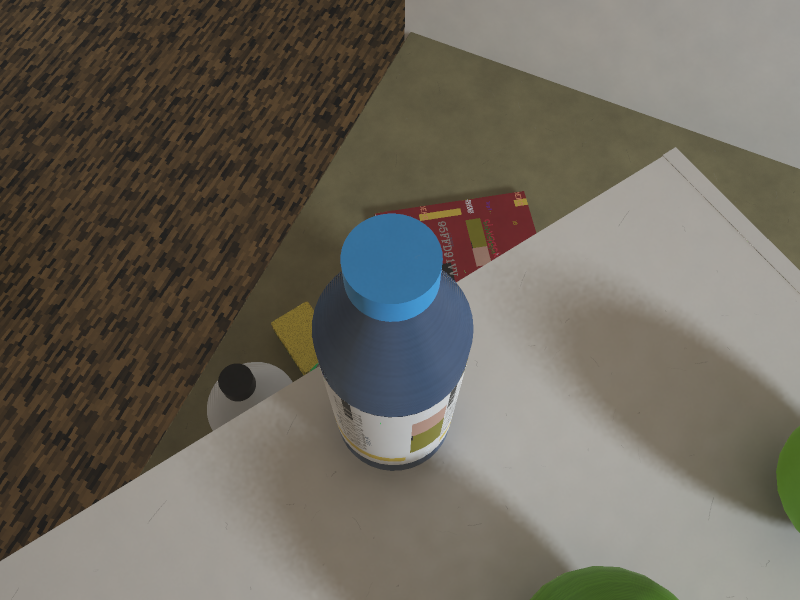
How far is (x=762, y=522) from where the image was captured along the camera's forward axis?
0.341 metres

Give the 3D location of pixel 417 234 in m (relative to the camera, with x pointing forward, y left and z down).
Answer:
(0.209, -0.005, -0.019)

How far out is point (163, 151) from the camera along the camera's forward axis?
75.35 inches

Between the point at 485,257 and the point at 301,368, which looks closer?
the point at 301,368

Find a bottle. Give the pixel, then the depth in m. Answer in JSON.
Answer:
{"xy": [392, 342], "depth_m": 0.223}

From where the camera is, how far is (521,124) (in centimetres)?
111.1

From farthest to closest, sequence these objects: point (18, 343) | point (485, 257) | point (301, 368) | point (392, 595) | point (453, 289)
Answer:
point (18, 343) > point (485, 257) > point (301, 368) > point (392, 595) > point (453, 289)

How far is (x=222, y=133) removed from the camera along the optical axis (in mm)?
1940

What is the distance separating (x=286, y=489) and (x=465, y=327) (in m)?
0.153

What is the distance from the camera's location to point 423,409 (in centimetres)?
25.6

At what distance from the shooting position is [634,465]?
352 mm

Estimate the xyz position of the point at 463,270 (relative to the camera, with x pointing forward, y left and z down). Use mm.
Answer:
(985, -89, -41)

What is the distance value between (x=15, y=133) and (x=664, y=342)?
2.026 meters

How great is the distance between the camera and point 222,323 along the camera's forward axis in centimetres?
170.6

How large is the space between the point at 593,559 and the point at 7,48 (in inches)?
90.47

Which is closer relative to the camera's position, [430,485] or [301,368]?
[430,485]

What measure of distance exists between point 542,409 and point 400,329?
169mm

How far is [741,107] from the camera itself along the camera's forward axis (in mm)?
1028
